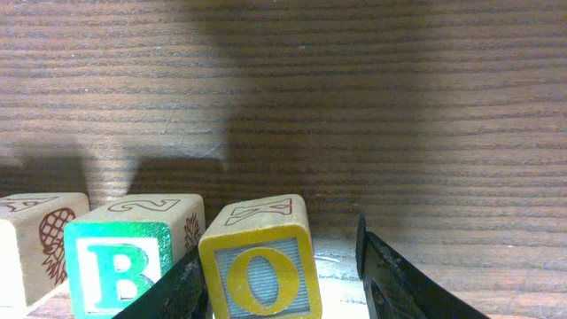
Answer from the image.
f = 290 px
(1) The spot at pixel [283, 213] is less than 200 millimeters from camera, true?
Solution: Yep
(2) Which sits in front relative to the camera, the spot at pixel [514, 27] or the spot at pixel [289, 238]?
Solution: The spot at pixel [289, 238]
(3) Checking: how far is the spot at pixel [415, 175] from my camera right now?
Solution: About 100 millimeters
(4) What distance is there between the spot at pixel [289, 238] and the spot at pixel [22, 258]?
Solution: About 75 millimeters
(5) Can you tell how far the spot at pixel [392, 134] is from the camera?
Solution: About 100 millimeters
